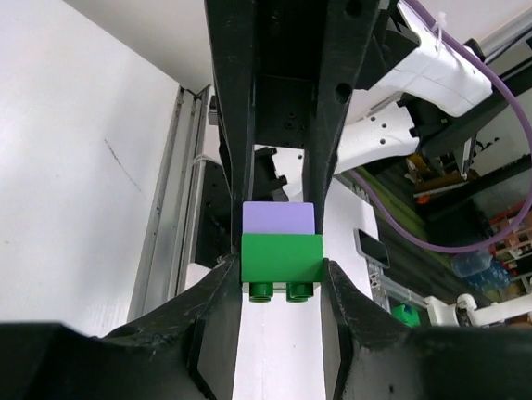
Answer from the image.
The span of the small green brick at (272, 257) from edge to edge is 1.9 cm.
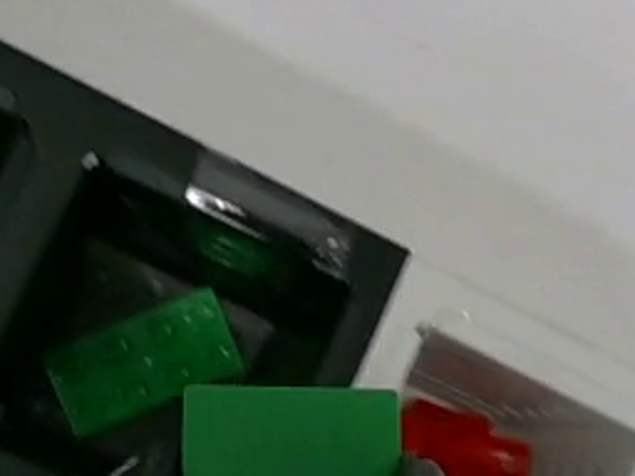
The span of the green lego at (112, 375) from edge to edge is 3.0 cm.
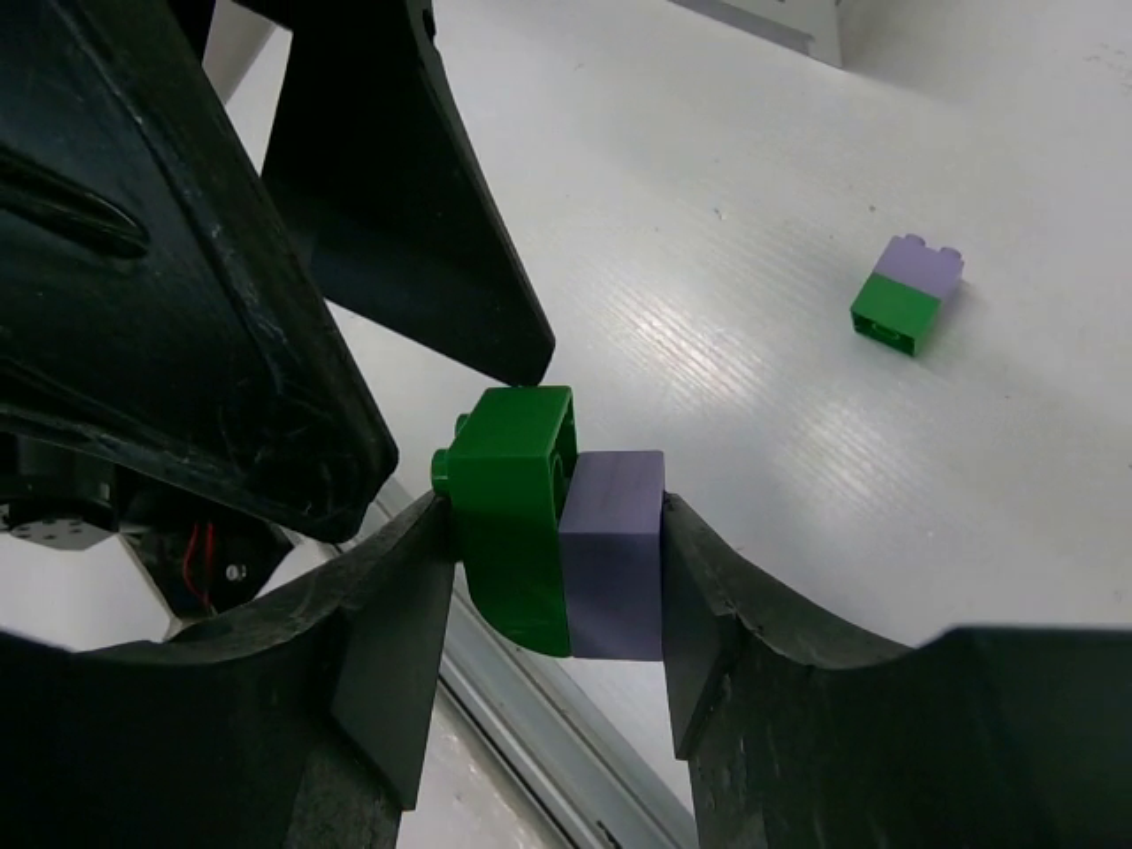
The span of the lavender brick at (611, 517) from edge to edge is 1.8 cm.
